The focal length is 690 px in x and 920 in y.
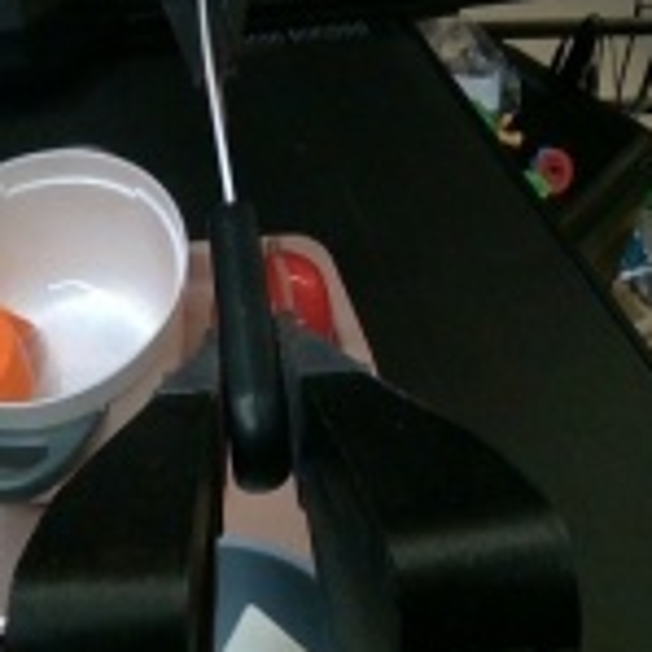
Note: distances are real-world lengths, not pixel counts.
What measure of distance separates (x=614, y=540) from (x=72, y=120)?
337 mm

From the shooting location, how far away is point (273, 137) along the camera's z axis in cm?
41.9

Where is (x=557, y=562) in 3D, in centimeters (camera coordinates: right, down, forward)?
(2.4, 1.9, 7.8)

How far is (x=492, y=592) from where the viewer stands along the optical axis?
7.6cm

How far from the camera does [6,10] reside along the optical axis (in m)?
0.41

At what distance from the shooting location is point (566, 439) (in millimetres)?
320

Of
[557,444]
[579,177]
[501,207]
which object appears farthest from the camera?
[579,177]

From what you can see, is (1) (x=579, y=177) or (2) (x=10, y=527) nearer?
(2) (x=10, y=527)

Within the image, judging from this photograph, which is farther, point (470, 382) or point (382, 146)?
point (382, 146)

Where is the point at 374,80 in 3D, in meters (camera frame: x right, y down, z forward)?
(0.032, -0.125, 0.466)

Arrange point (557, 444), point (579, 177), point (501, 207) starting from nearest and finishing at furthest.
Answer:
point (557, 444) < point (501, 207) < point (579, 177)

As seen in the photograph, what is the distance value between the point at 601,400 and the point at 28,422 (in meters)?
0.25

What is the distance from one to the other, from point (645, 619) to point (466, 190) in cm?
19.8

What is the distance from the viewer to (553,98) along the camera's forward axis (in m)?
0.77

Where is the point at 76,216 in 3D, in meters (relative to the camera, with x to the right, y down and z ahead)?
(-0.116, -0.038, 0.307)

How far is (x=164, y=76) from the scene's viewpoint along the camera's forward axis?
44.5 cm

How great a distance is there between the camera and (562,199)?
0.67 m

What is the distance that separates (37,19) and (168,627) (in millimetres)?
429

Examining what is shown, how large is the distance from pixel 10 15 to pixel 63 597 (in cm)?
42.0

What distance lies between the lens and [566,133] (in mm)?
734

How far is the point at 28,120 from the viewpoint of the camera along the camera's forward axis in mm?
404

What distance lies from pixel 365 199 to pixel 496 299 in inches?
3.33

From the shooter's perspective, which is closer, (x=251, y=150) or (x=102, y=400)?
(x=102, y=400)
